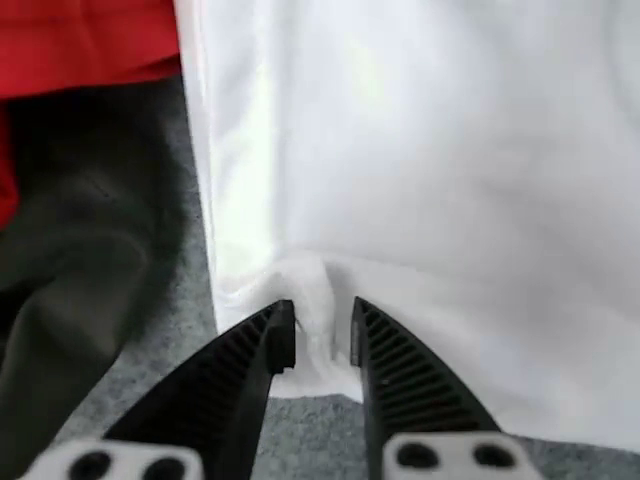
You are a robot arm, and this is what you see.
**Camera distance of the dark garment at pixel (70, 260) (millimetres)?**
~112 mm

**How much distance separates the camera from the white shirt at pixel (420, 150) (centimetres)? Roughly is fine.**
~12 cm

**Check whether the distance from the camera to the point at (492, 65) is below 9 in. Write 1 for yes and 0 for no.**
1

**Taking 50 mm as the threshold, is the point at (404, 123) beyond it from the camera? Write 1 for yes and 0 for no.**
1

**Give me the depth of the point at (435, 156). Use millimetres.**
~119 mm

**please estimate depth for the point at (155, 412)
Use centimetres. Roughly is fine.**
~9 cm

